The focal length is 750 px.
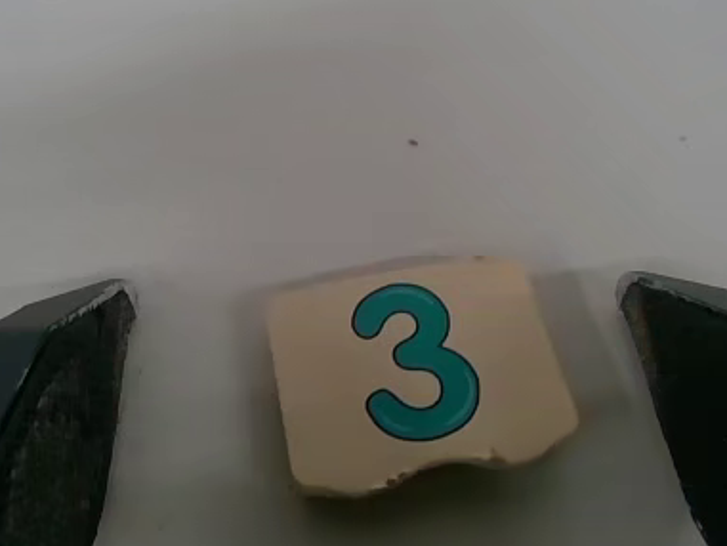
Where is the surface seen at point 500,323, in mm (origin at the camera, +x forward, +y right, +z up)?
(103, 18, -7)

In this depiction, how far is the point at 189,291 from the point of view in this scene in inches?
4.18

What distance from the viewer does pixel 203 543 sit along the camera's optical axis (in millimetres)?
91

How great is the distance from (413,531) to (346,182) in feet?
0.169

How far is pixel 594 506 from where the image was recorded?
0.312 ft

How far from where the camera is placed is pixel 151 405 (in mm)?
98

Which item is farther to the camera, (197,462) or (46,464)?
(197,462)

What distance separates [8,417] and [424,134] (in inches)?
3.12

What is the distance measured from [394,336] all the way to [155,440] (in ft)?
0.111

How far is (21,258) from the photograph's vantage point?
108mm

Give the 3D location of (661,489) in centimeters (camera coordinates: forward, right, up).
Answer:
(9.7, 3.7, -2.7)

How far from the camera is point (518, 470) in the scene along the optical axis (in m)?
0.097

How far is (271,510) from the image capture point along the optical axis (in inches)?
3.66

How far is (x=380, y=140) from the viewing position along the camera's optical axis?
0.121 m

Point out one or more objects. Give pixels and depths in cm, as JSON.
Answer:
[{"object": "pale wooden tile", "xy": [420, 373], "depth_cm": 9.9}]

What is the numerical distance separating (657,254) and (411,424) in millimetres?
47

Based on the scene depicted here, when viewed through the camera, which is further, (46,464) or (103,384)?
(103,384)

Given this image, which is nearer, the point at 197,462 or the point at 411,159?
the point at 197,462
